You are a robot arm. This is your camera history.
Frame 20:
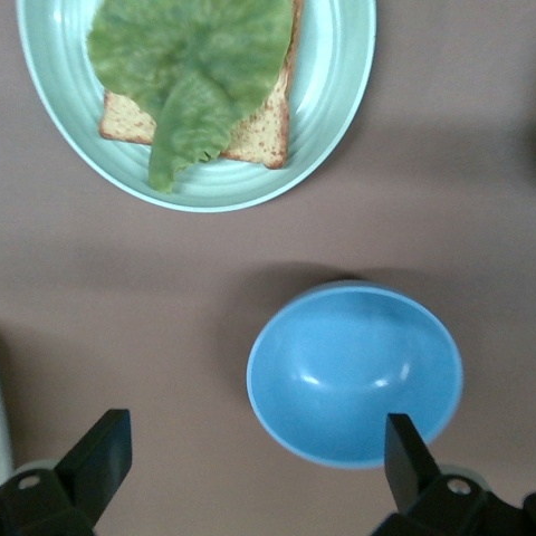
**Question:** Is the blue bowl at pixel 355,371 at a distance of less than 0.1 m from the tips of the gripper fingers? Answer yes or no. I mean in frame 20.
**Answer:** no

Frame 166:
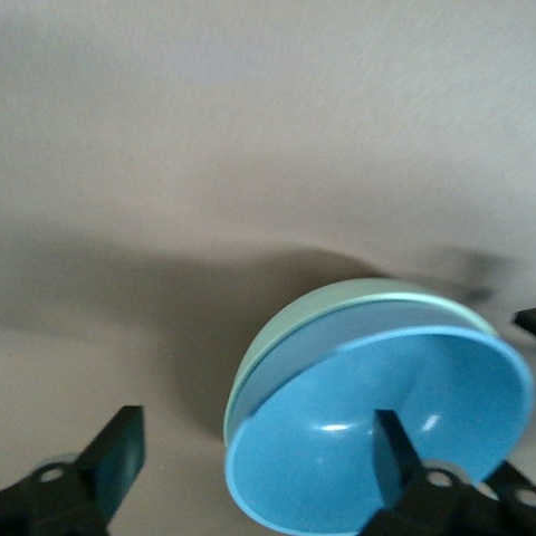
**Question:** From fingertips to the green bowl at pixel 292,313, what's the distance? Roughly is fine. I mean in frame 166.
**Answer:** The gap from the gripper tips to the green bowl at pixel 292,313 is around 0.05 m.

